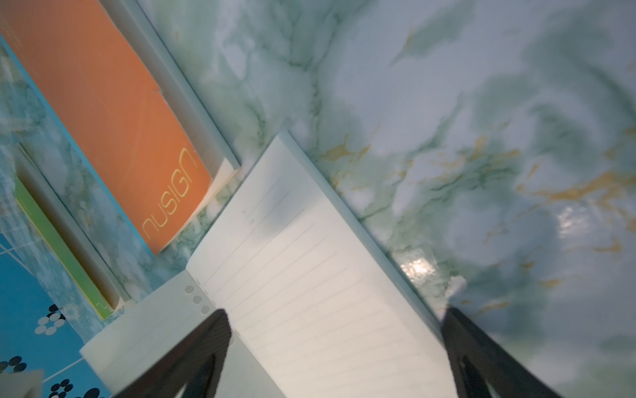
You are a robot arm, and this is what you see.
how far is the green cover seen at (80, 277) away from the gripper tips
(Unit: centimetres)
36.2 centimetres
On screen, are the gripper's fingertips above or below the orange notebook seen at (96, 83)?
below
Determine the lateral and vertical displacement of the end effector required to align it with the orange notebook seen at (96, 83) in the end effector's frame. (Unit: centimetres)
14.6 centimetres to the left, 8.4 centimetres up
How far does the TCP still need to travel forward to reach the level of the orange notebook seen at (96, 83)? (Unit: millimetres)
90 millimetres
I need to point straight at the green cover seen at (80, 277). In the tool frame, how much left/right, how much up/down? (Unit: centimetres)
31.0 centimetres to the left, 12.1 centimetres down
